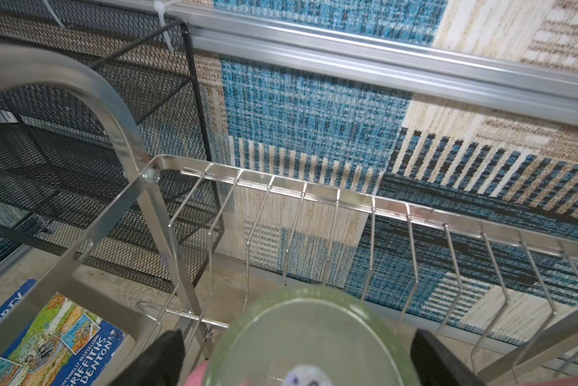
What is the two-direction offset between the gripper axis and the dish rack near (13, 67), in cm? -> left by 10.1 cm, up by 8.3 cm
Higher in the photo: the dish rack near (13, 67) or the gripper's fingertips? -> the dish rack near (13, 67)
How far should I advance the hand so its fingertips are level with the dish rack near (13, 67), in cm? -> 4.6 cm
